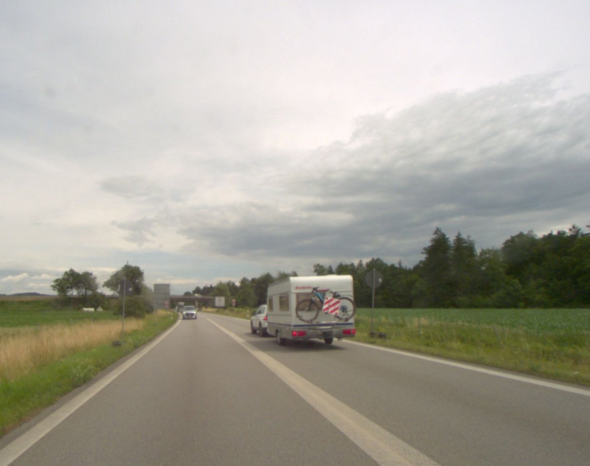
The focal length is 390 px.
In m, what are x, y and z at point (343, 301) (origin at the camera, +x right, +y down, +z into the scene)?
(1.24, 1.83, 10.74)

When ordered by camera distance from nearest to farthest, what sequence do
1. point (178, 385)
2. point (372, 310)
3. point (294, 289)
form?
point (178, 385) < point (372, 310) < point (294, 289)

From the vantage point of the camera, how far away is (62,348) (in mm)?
15773

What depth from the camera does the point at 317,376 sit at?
8.86 metres

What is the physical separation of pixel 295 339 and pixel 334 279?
2.42m

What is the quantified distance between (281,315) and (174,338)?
8.69 m

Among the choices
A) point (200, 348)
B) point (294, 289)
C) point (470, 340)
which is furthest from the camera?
point (470, 340)

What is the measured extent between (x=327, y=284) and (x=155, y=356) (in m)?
6.36

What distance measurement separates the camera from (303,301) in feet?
38.2

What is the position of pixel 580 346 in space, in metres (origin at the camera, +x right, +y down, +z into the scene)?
(10.11, 4.32, 16.52)

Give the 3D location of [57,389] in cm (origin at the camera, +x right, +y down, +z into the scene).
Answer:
(-460, 299, 646)

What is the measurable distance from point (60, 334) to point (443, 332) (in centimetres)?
2344

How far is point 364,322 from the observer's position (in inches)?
418

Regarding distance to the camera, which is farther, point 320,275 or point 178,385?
point 320,275

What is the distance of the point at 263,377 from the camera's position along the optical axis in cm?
865

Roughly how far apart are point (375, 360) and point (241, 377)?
172 inches

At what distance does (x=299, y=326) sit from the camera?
11.8 metres

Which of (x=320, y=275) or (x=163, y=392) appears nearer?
(x=163, y=392)

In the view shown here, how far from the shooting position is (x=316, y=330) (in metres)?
10.8

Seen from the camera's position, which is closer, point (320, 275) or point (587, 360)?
point (320, 275)

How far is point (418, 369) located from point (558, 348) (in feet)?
35.6

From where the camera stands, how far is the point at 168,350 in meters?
13.9

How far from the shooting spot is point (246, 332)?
79.8ft
